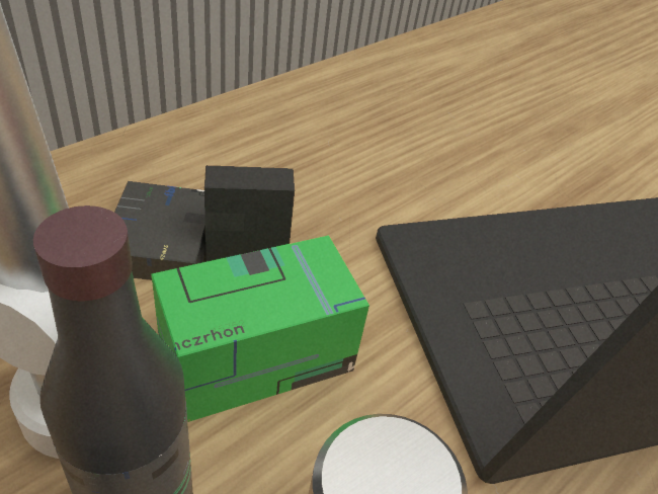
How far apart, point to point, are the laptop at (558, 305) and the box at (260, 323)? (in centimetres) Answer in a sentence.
The distance from the laptop at (558, 305) to the box at (260, 323) is 26.1 centimeters.
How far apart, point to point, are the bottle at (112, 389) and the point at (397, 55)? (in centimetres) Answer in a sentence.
The distance from the bottle at (112, 389) to the point at (397, 55) is 65.3 centimeters.
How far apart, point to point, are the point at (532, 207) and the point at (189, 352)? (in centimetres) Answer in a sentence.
The distance from the point at (532, 207) to the point at (189, 352) is 39.0 centimeters.
